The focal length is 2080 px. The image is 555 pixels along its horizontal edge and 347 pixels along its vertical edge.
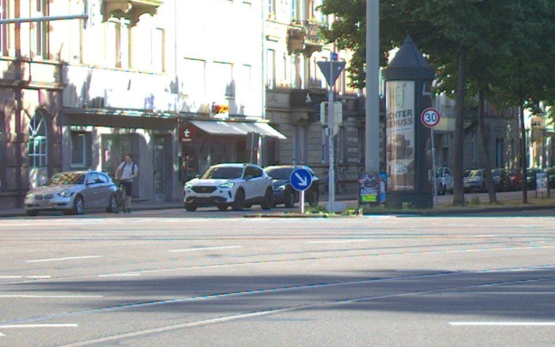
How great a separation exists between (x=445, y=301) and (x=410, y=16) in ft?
168

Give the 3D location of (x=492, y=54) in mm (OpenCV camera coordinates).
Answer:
(7586, -4170, 73485)

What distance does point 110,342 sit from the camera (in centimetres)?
1514

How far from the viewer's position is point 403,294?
19.8 metres

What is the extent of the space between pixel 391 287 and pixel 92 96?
188 ft

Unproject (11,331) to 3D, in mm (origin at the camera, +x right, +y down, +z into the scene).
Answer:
(-2039, 1205, 16100)

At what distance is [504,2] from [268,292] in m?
50.9

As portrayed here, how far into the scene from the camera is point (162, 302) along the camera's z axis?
18993mm

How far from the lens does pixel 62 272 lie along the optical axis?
23616 mm

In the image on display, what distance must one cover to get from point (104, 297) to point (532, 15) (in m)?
49.8

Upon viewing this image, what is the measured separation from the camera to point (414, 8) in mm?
68544

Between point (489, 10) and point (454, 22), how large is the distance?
60.4 inches

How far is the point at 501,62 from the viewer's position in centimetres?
7397

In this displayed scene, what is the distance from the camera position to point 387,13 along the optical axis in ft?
202

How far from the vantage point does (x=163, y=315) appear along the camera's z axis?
1742cm

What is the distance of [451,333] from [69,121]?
61.2 metres

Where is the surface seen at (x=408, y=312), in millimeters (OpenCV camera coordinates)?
(1138, 1202, 18033)

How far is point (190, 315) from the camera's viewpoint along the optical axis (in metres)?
17.5
